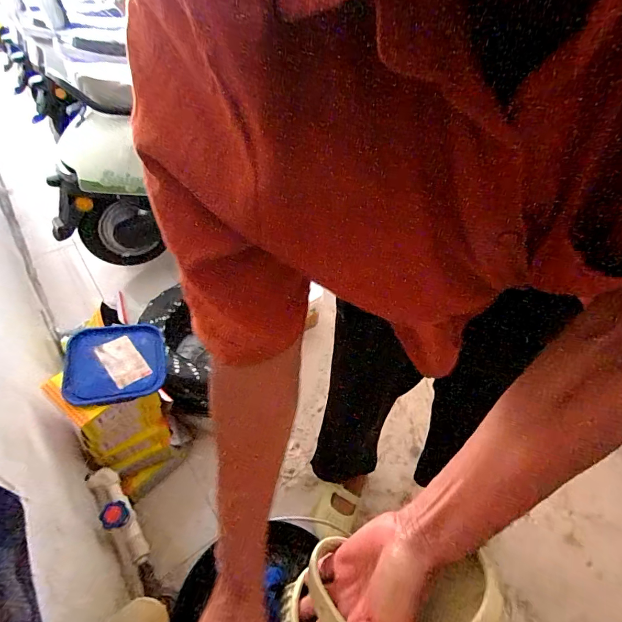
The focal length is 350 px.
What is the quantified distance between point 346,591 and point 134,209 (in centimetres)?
155.1

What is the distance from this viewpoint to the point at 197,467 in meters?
1.100

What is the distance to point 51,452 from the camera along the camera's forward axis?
73.2cm

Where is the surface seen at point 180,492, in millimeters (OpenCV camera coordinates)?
(-388, 540, 1048)

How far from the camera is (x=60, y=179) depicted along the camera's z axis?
4.009ft

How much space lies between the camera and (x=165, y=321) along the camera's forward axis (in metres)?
1.143

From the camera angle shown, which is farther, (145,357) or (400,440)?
(400,440)

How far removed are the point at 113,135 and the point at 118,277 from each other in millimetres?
635

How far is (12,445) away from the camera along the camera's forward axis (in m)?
0.611

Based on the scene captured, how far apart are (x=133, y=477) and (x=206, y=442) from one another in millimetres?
233

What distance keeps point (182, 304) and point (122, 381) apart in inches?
18.81

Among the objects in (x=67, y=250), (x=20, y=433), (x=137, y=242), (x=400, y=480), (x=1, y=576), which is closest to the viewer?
(x=1, y=576)

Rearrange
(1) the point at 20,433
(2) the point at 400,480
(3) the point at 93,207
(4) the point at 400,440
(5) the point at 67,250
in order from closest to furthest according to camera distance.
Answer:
(1) the point at 20,433
(2) the point at 400,480
(4) the point at 400,440
(3) the point at 93,207
(5) the point at 67,250

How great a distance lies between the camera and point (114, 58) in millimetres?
1576

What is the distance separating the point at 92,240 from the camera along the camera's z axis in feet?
4.358

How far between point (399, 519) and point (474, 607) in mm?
71

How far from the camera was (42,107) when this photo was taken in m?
2.153

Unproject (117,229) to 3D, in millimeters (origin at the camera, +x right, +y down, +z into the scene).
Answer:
(-783, -331, 1423)

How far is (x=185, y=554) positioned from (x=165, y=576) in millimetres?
62

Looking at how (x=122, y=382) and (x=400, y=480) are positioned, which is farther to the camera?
(x=400, y=480)

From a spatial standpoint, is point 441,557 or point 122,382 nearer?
point 441,557

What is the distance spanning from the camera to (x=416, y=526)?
11.07 inches

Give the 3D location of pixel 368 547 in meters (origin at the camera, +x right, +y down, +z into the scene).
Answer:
(0.049, 0.201, 0.299)
